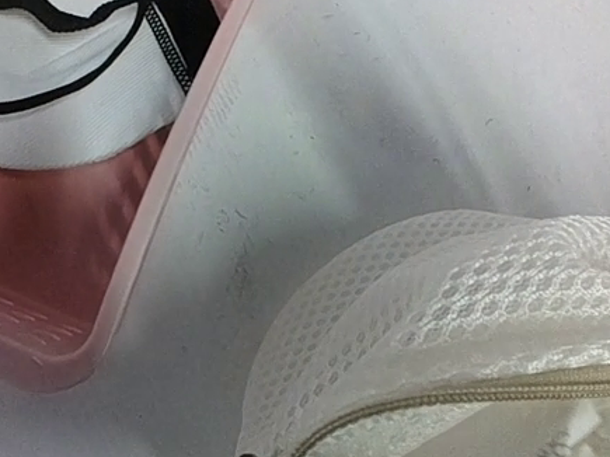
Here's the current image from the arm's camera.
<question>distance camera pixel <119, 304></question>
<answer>4.3 in.</answer>
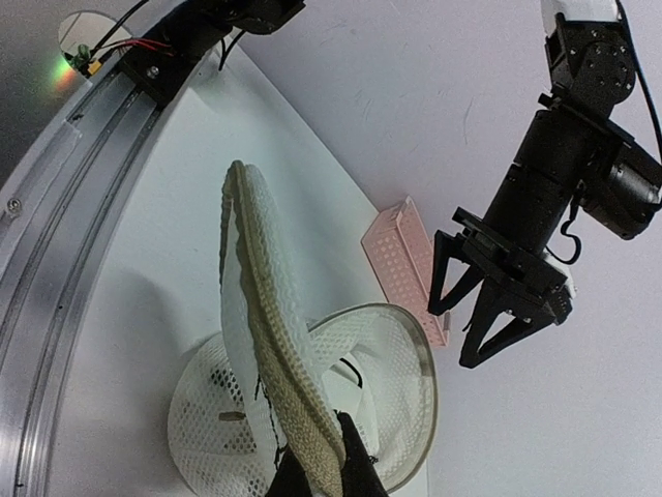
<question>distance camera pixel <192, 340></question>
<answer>11.0 in.</answer>
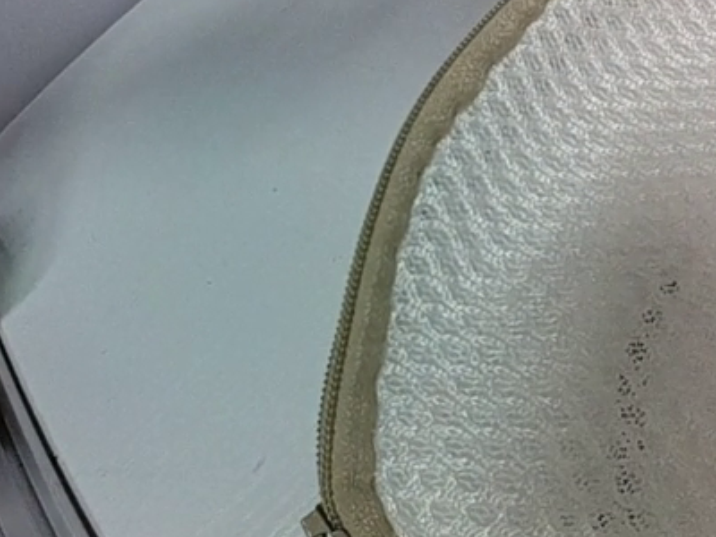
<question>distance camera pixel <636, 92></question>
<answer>4.1 in.</answer>
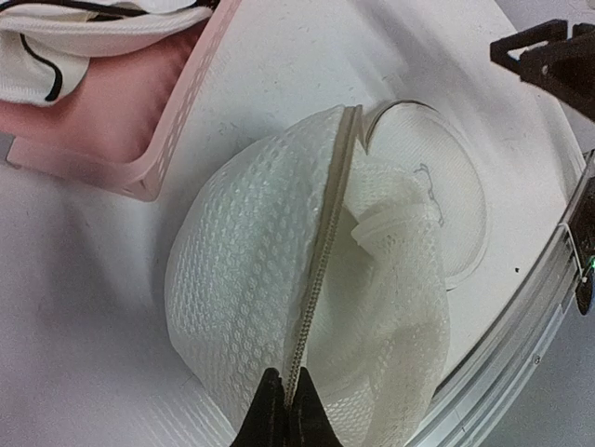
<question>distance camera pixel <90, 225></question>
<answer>6.6 in.</answer>
